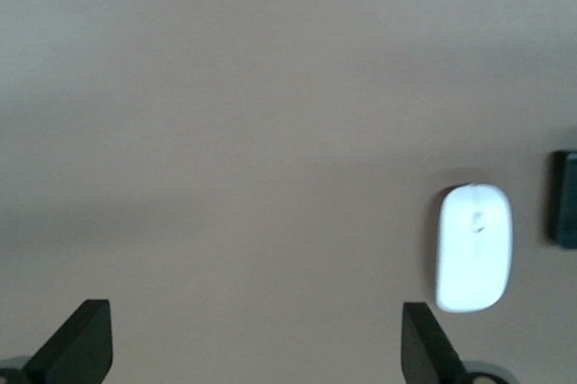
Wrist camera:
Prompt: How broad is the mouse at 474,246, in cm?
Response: Approximately 6.2 cm.

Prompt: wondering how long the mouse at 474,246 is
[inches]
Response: I'd guess 4.3 in.

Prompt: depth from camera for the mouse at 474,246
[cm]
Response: 40.3 cm.

